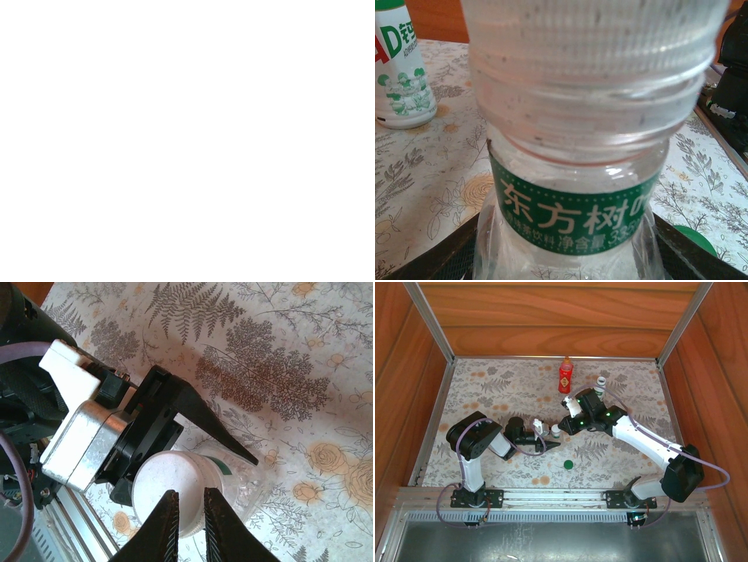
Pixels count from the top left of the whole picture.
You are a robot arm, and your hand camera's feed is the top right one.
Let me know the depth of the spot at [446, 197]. 0.195 m
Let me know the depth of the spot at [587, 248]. 0.070 m
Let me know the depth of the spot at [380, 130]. 0.265 m
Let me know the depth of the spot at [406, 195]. 0.193 m
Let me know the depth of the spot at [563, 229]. 0.066 m
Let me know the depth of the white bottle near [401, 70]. 0.235 m
